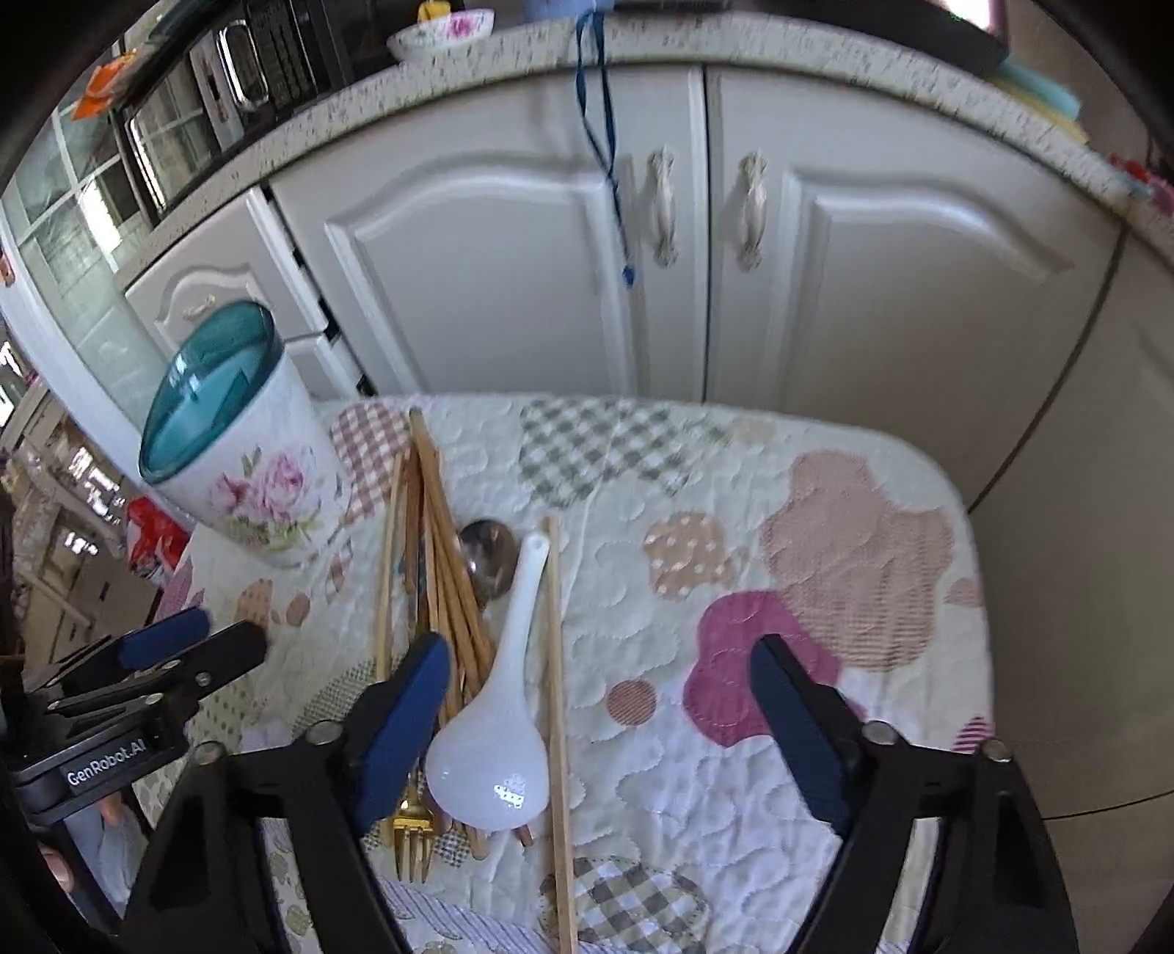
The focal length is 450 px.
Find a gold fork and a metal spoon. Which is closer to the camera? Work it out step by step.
Gold fork: pixel (413, 823), depth ≈ 15.3 cm
Metal spoon: pixel (486, 541), depth ≈ 22.5 cm
Comparison: 15.3 < 22.5
Closer to the camera: gold fork
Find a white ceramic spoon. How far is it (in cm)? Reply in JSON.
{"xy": [486, 766], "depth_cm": 15.9}
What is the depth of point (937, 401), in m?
0.39
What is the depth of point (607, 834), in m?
0.16
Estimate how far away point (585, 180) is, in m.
0.30
